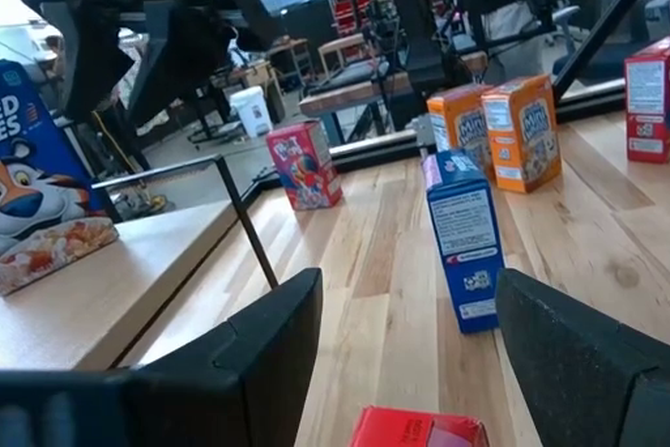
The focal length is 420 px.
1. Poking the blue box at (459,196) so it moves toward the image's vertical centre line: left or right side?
right
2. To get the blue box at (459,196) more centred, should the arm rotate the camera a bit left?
no
